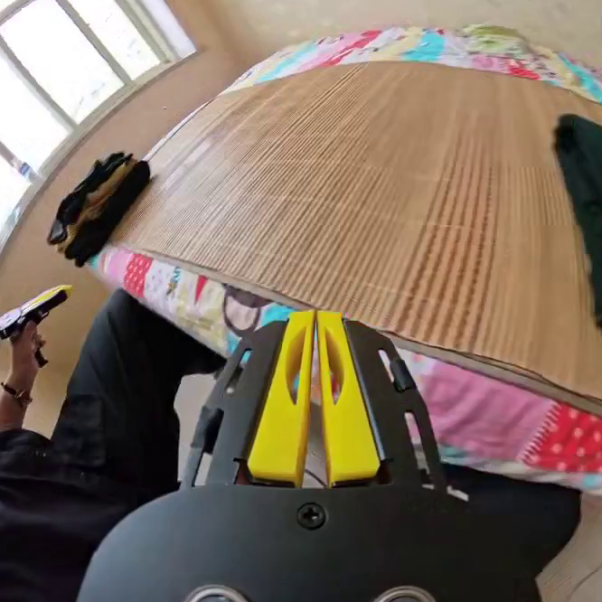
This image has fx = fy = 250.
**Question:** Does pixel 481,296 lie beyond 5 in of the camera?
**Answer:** Yes

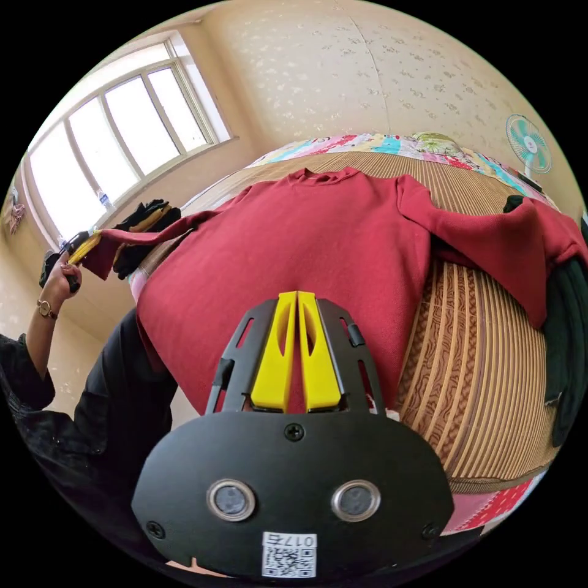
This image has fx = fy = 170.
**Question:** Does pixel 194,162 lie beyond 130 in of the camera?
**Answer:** No

